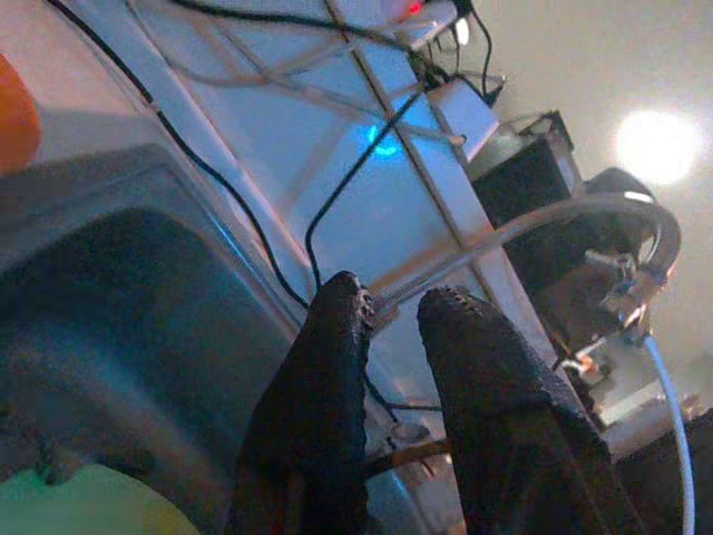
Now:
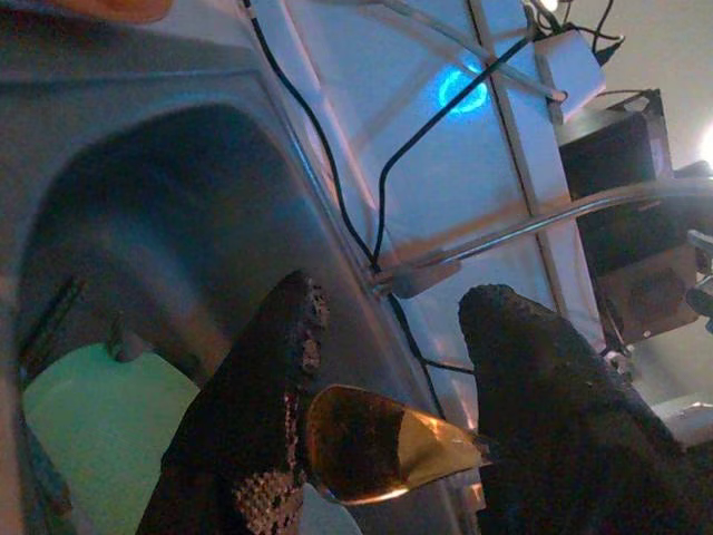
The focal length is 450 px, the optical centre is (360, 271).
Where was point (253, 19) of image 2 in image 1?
[158, 112]
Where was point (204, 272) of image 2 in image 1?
[146, 364]
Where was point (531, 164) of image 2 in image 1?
[450, 202]
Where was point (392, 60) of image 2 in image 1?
[300, 128]
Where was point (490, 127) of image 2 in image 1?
[405, 172]
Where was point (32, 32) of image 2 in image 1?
out of view
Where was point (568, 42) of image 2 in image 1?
[457, 91]
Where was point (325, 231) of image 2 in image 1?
[263, 301]
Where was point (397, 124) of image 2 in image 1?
[316, 185]
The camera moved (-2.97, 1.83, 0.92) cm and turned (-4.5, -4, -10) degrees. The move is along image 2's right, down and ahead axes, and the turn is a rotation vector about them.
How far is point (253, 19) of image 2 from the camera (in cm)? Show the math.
Match in image 1: (158, 112)
Lens distortion: small
Corrected for the turn = (158, 112) rotated by (4.5, 4, 10) degrees = (222, 45)
Shift in x = 222 − 253 = -31 px
Pixels from centre = 222 − 360 = -138 px
Depth = (focal length × move right − pixels from centre × move ahead) / shift = (450 × (-2.97) − (-138) × 0.92) / (-31) = (-1336.5 − (-126.96)) / (-31) = -1209.54 / (-31) = 39.0 cm
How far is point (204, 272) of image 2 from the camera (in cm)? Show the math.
Match in image 1: (146, 364)
Lens distortion: small
Corrected for the turn = (146, 364) rotated by (4.5, 4, 10) degrees = (176, 291)
Shift in x = 176 − 204 = -28 px
Pixels from centre = 176 − 360 = -184 px
Depth = (focal length × move right − pixels from centre × move ahead) / shift = (450 × (-2.97) − (-184) × 0.92) / (-28) = (-1336.5 − (-169.28)) / (-28) = -1167.22 / (-28) = 41.7 cm
